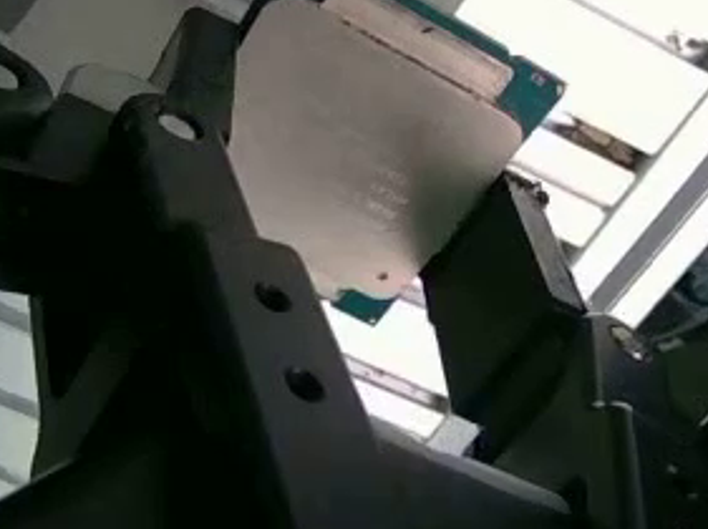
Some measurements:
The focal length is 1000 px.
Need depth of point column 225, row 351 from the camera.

The camera is 80 millimeters from point column 225, row 351.

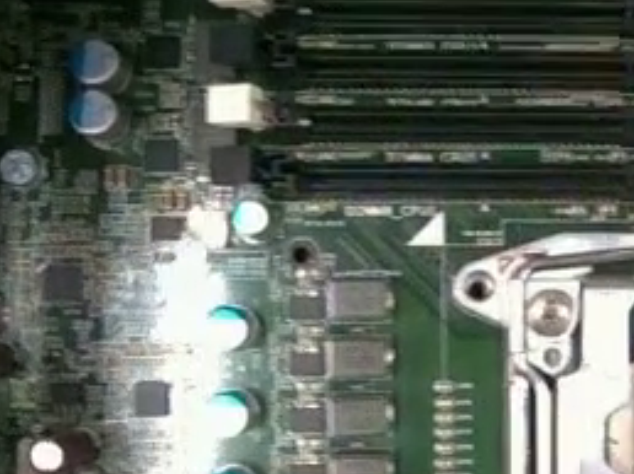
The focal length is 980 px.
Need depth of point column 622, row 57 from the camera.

The camera is 176 millimeters from point column 622, row 57.

